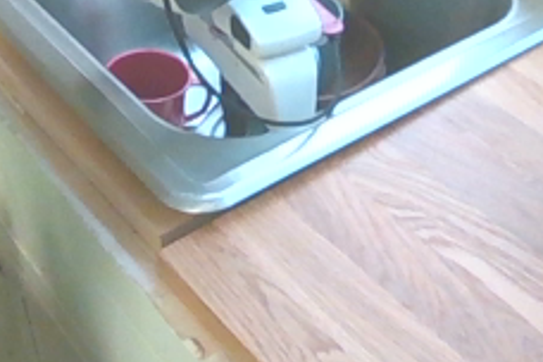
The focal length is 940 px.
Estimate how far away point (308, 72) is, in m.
0.78
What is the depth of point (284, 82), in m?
0.77
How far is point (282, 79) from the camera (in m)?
0.77
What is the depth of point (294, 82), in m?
0.78
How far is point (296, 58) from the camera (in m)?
0.78
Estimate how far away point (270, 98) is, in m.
0.78
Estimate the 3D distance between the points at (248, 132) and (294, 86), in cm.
13.1
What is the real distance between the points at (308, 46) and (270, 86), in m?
0.05
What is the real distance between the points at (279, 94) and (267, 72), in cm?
2.2
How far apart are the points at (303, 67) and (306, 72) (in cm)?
0.5
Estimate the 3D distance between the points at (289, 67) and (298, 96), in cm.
2.8
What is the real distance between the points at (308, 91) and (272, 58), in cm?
4.4
